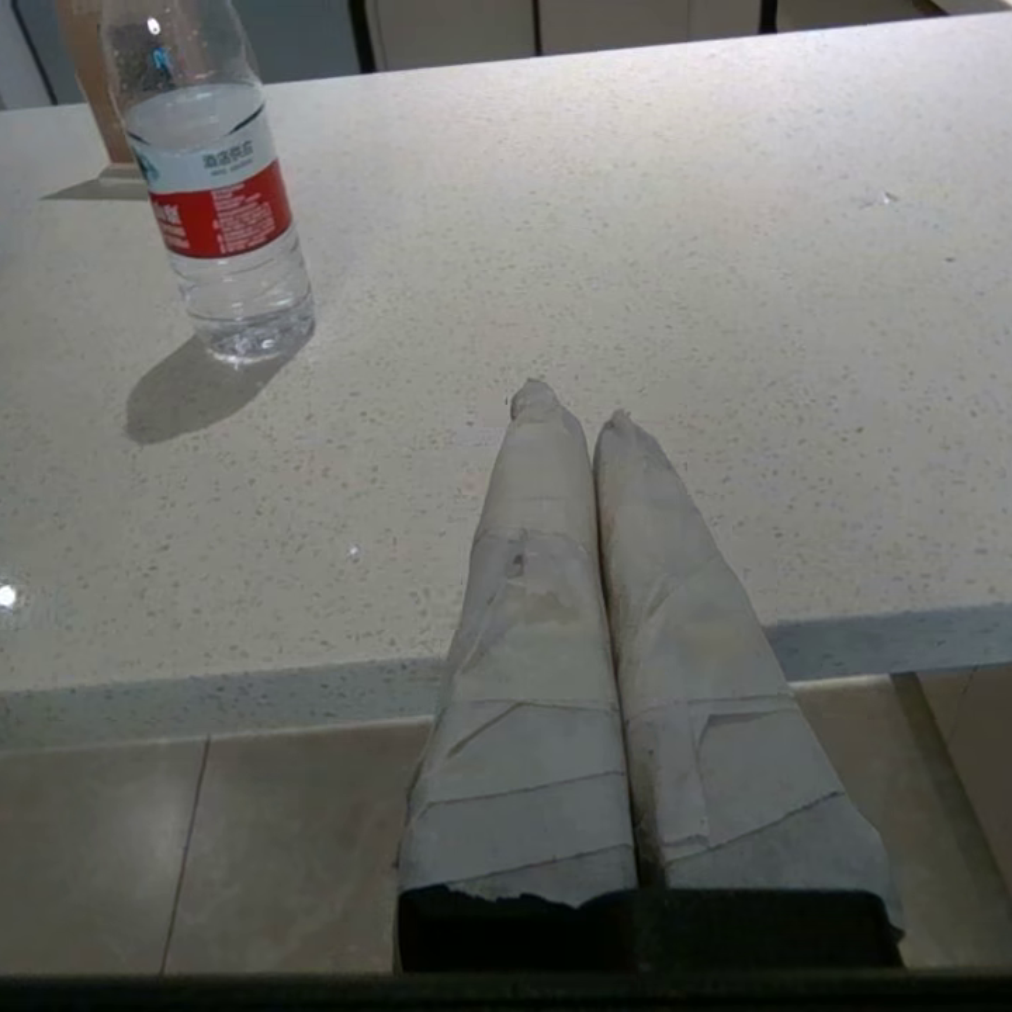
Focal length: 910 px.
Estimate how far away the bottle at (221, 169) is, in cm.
40.7
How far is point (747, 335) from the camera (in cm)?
44.9
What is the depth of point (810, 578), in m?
0.34
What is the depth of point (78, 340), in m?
0.49
